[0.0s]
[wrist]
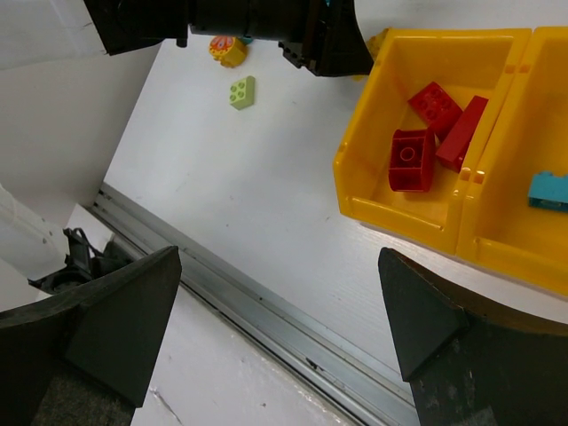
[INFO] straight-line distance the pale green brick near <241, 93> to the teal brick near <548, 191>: 41 cm
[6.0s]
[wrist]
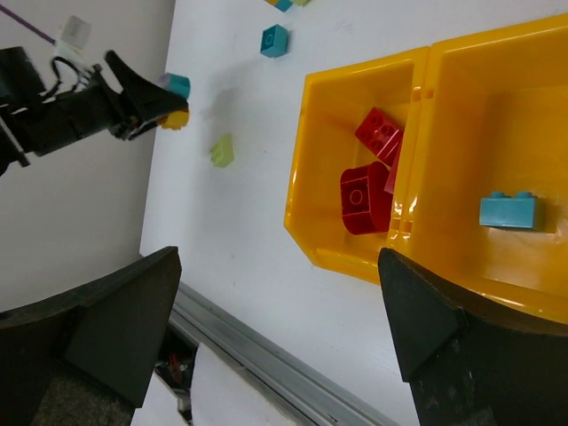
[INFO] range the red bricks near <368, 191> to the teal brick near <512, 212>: 11 cm
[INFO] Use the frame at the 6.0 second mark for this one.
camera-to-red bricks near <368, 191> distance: 29 cm
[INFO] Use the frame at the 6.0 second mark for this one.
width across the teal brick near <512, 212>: 2 cm
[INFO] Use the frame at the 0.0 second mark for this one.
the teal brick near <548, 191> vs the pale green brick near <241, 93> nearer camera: the teal brick
